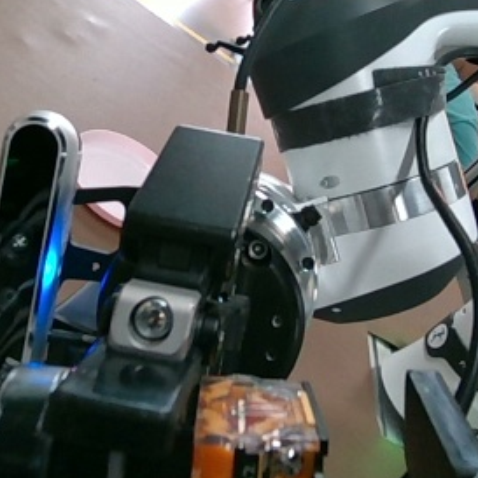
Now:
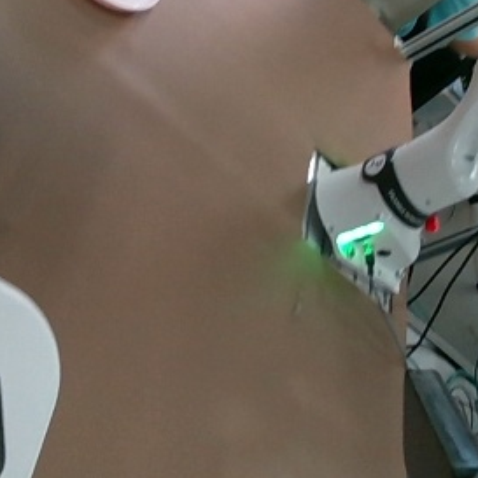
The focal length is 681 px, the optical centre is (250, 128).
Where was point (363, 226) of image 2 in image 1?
hidden
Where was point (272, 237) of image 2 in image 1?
[349, 440]
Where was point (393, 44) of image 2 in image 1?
hidden
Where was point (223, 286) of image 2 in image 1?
out of view
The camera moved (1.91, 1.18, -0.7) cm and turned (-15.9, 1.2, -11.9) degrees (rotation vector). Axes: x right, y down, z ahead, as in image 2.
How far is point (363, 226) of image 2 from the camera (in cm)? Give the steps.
Same point in image 1: hidden, so can't triangulate
Estimated depth ≈ 105.2 cm
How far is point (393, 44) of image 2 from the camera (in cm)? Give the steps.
Same point in image 1: hidden, so can't triangulate
Estimated depth ≈ 168.0 cm
